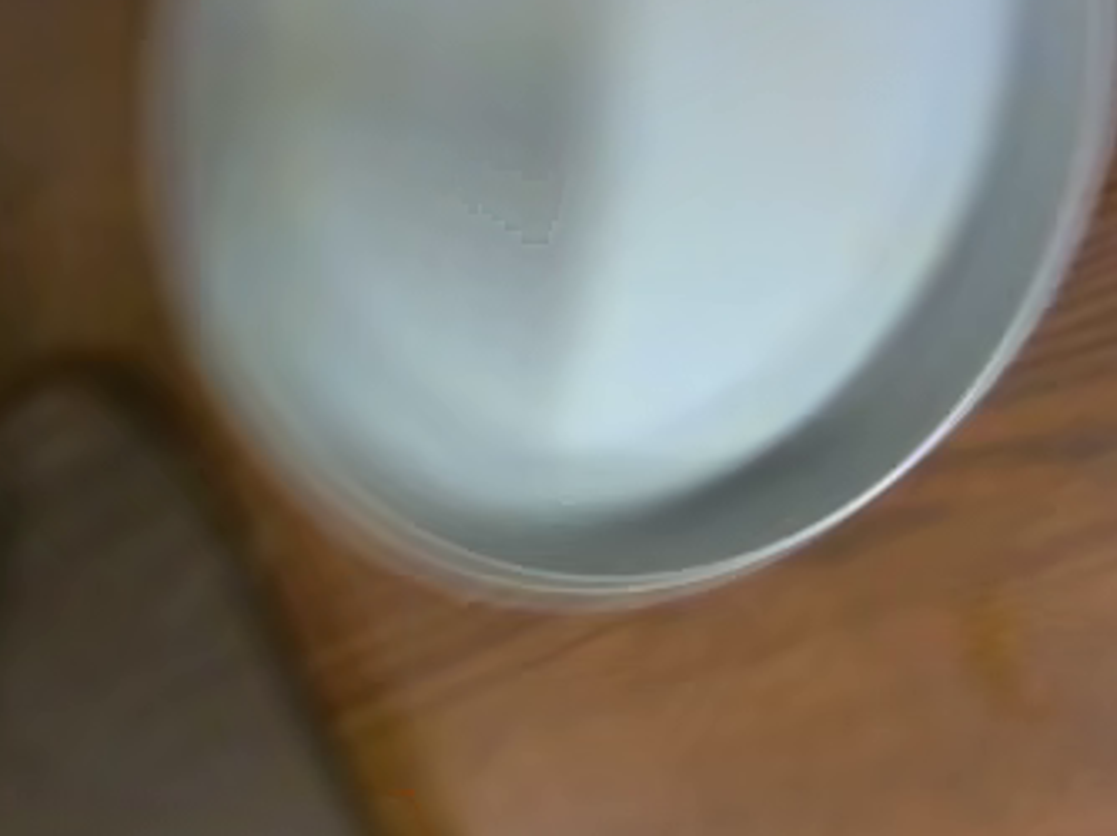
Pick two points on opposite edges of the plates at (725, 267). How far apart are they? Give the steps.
Actual span ≈ 21.2 cm
Opposite edges: (172, 267), (1065, 267)
Apparent span = 1065 - 172 = 893 px
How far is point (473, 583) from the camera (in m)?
0.276
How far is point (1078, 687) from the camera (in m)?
0.213
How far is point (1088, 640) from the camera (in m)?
0.210
